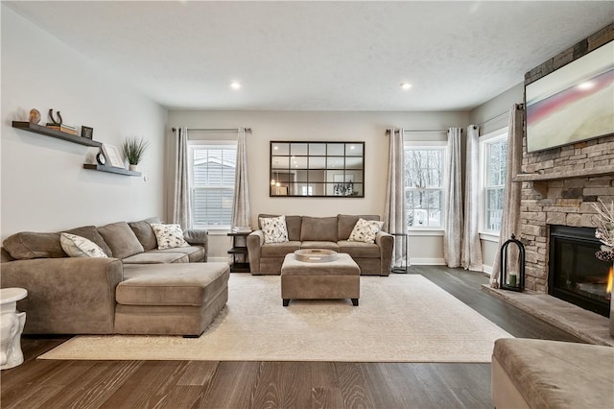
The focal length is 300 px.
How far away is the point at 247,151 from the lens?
5.58 metres

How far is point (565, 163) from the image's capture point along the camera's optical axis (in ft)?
10.7

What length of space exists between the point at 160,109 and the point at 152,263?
10.4ft

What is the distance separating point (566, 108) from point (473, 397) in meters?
2.97

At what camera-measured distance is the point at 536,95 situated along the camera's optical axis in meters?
3.44

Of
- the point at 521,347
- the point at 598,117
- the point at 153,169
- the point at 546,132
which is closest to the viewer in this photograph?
the point at 521,347

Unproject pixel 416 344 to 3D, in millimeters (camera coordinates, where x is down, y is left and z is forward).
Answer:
(1119, -880, 2424)

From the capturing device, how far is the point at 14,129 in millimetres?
2668

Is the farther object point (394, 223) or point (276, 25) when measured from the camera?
point (394, 223)

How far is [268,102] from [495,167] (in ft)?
12.7

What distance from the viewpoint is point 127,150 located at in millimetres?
4324

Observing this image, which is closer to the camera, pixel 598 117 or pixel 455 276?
pixel 598 117

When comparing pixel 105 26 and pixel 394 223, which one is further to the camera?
pixel 394 223

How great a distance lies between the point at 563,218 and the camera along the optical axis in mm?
3250

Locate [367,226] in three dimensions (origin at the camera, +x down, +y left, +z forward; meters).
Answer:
(0.36, -1.02, 5.06)

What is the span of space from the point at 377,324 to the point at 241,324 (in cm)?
126

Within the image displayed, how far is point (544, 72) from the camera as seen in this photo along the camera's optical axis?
3.56 metres

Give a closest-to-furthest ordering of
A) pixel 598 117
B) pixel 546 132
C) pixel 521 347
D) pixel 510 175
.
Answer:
pixel 521 347 < pixel 598 117 < pixel 546 132 < pixel 510 175

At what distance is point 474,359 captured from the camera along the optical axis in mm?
2186

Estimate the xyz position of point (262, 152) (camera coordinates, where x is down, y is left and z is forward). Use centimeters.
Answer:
(-97, 83, 561)

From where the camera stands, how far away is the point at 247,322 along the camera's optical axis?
285cm

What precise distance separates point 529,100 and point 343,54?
89.1 inches

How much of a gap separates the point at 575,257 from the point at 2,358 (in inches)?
198
